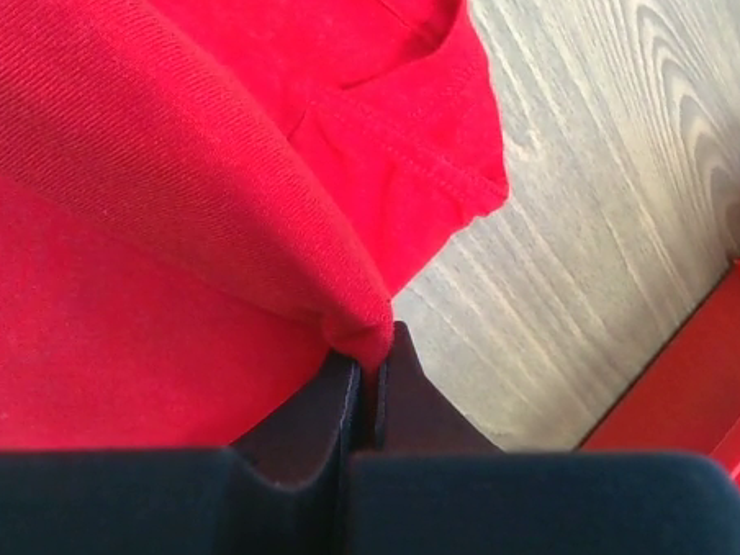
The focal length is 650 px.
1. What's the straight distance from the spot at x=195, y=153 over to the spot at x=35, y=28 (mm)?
Looks like 29 millimetres.
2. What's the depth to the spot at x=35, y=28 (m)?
It's about 0.096 metres away.
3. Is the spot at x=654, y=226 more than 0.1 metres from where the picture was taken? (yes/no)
Yes.
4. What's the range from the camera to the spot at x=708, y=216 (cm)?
Its depth is about 29.9 centimetres.
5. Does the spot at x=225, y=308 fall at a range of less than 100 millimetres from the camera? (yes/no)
No.
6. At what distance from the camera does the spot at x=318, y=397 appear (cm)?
Depth: 10.1 centimetres.
